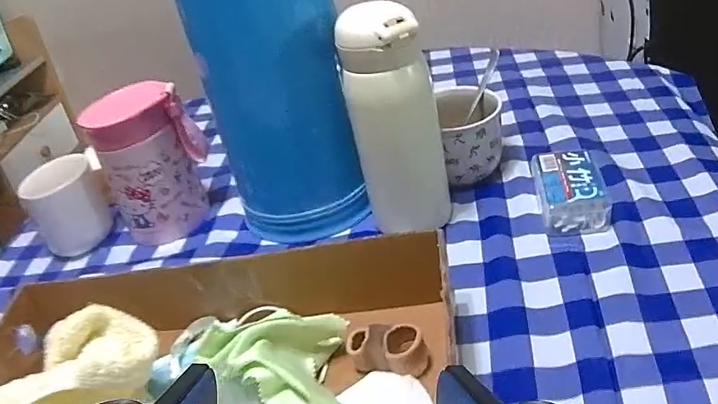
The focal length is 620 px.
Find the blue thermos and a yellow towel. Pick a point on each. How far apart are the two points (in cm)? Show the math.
Blue thermos: pixel (259, 32), depth ≈ 44.1 cm
Yellow towel: pixel (99, 361), depth ≈ 34.0 cm
Gap in the image plane ≈ 24.0 cm
Depth gap = 44.1 - 34.0 = 10.1 cm
Straight-line distance = sqrt(gap in the image plane^2 + depth gap^2) = sqrt(24.0^2 + 10.1^2) = 26.0 cm
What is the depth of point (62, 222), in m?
0.58
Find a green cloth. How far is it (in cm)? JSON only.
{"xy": [275, 357], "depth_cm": 35.4}
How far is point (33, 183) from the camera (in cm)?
59.5
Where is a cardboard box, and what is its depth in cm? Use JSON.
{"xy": [329, 275], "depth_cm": 42.5}
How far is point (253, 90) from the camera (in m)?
0.47
